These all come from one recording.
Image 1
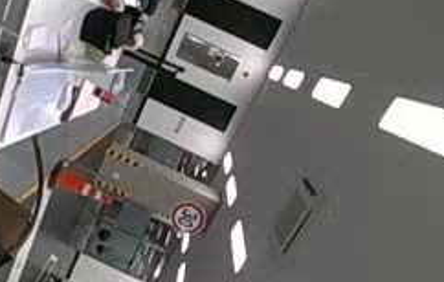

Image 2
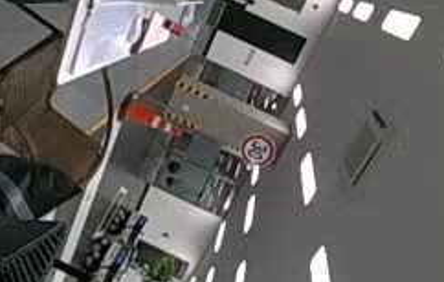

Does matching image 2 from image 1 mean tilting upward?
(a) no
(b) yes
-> a
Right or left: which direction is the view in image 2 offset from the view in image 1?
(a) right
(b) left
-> b
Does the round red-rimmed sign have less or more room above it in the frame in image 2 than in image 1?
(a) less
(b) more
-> a
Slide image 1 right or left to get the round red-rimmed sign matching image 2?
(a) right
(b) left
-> a
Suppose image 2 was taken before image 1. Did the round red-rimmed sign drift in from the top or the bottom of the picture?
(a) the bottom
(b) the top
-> b
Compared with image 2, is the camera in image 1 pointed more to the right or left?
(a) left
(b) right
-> b
